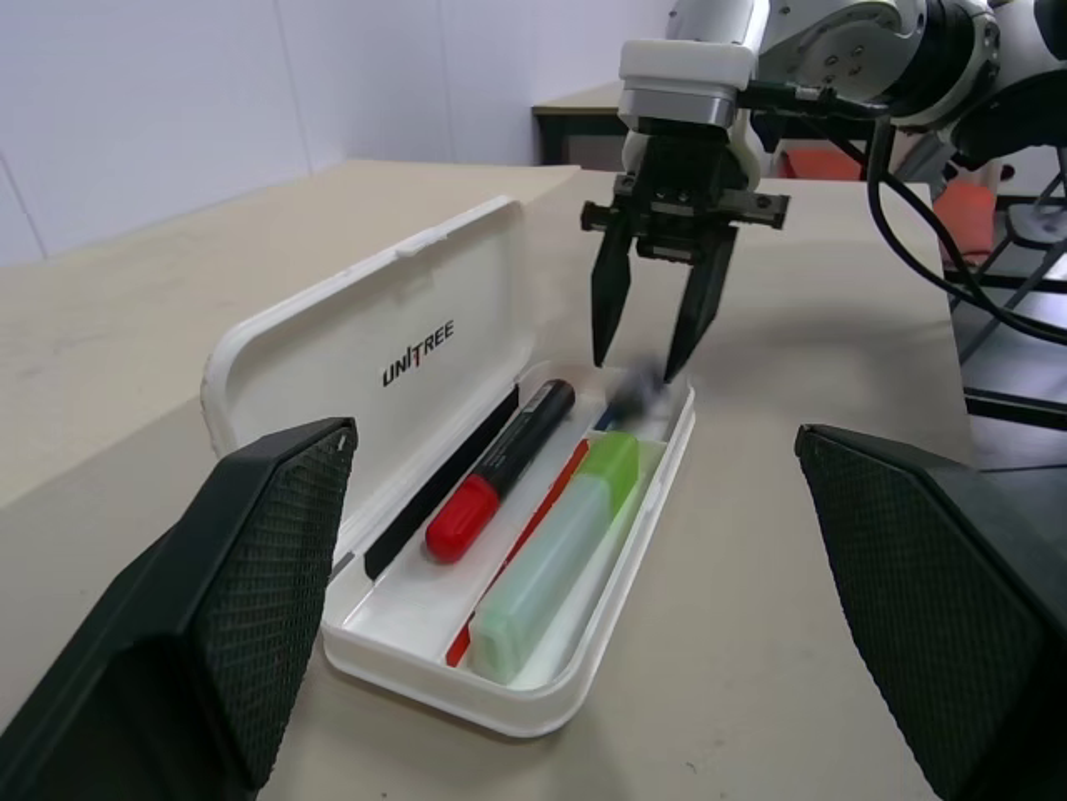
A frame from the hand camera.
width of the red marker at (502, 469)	18 mm
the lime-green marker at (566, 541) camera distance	222 mm
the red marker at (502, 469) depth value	267 mm
